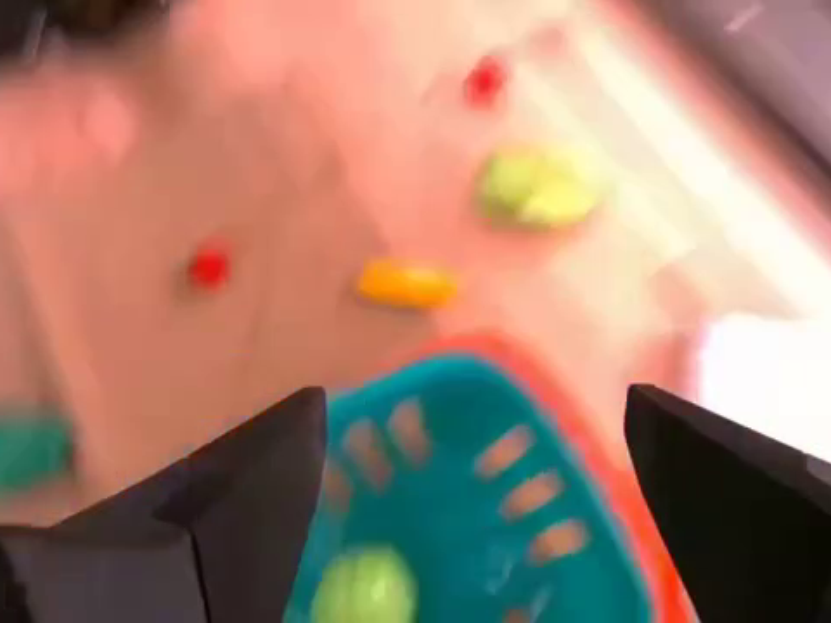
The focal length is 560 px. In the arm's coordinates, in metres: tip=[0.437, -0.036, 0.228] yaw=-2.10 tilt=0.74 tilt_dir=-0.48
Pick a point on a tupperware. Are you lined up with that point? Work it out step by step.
Tupperware: pixel (454, 468)
Going straight down, the gripper lands at: (467, 494)
Error right in the image ≈ -0.009 m
Error up in the image ≈ 0.015 m
Image right, in the arm's axes = (cos(yaw), sin(yaw)) = (cos(-2.10), sin(-2.10)) = (-0.505, -0.863)
Image up, in the arm's axes = (-sin(yaw), cos(yaw)) = (0.863, -0.505)
Move = error right × image right + error up × image up = -0.009 × (-0.505, -0.863) + 0.015 × (0.863, -0.505) = (0.017, 0.000) m
Goal = tip + move = (0.437, -0.036) + (0.017, 0.000) = (0.454, -0.036) m
Length of the move = √(0.017² + 0.000²) = 0.017 m
Lined up (within 0.02 m)? 0.017 < 0.02, so yes
